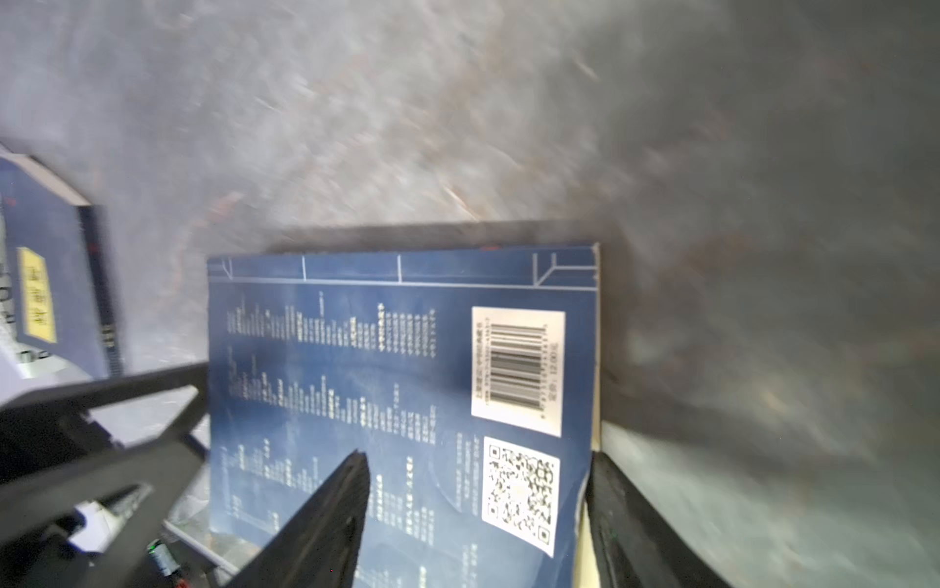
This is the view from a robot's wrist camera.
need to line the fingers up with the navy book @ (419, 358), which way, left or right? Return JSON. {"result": "left"}
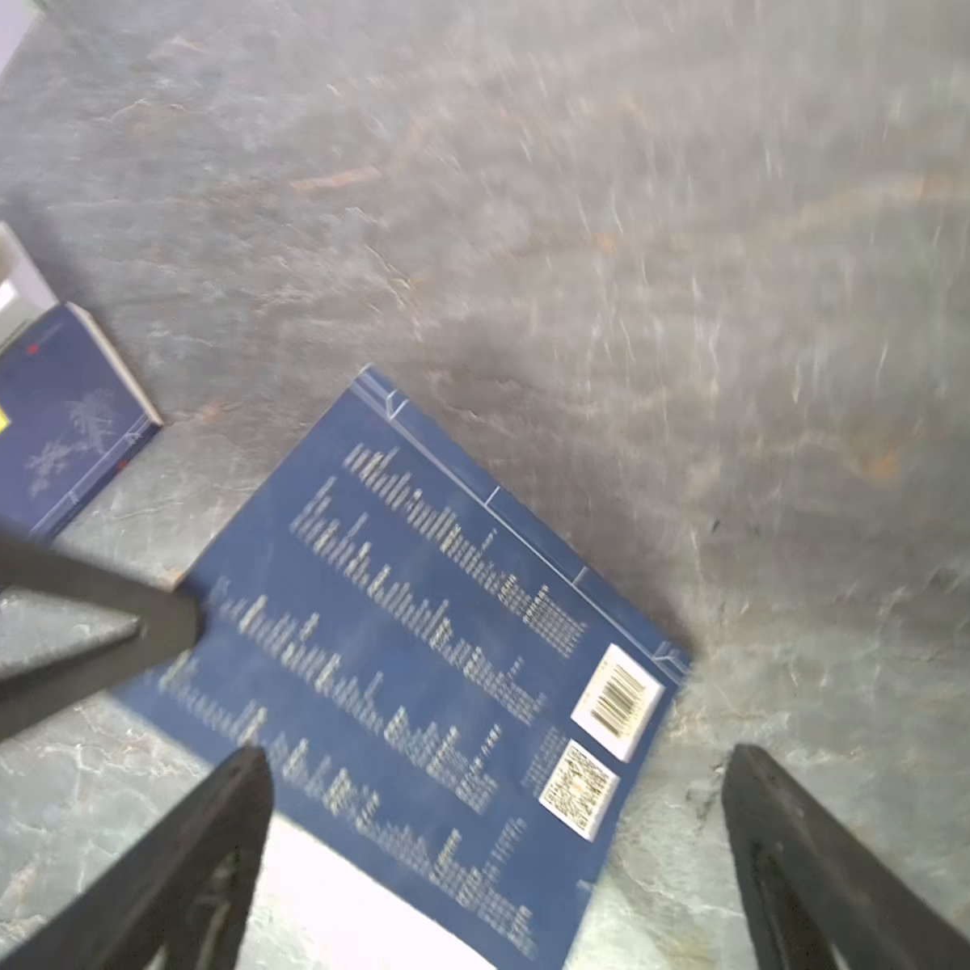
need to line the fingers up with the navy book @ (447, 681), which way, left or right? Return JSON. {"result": "left"}
